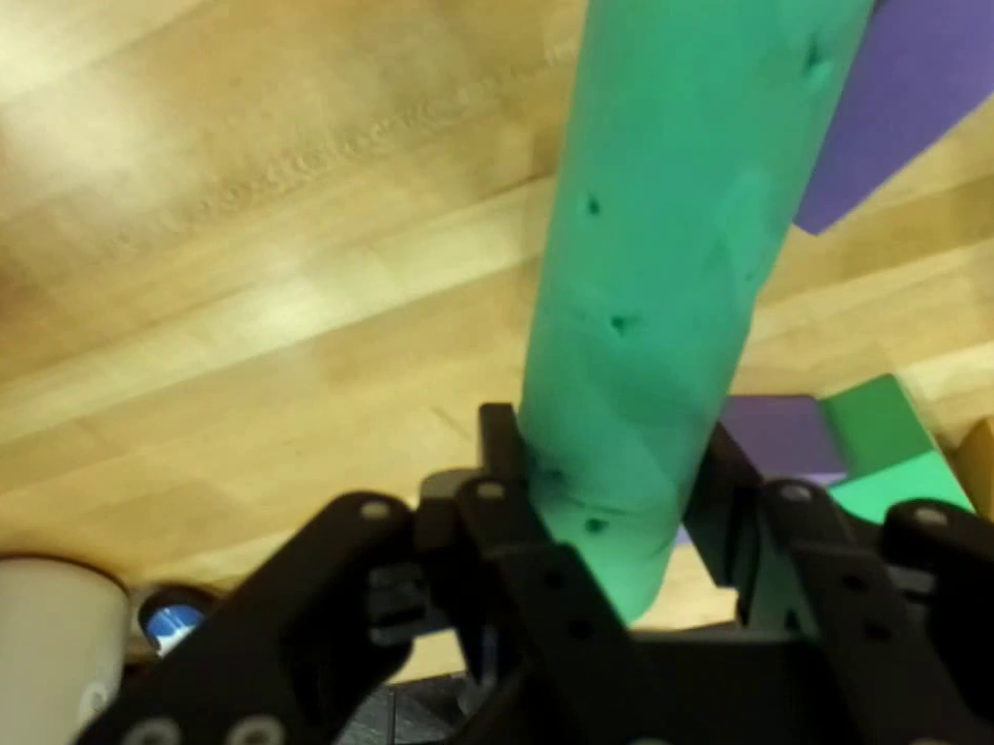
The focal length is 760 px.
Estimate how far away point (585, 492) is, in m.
0.136
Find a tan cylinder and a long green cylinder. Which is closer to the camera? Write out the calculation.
Tan cylinder: pixel (11, 681), depth ≈ 31.2 cm
Long green cylinder: pixel (711, 76), depth ≈ 9.4 cm
Comparison: 9.4 < 31.2
Closer to the camera: long green cylinder
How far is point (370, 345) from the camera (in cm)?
25.4
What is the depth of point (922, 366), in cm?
27.2
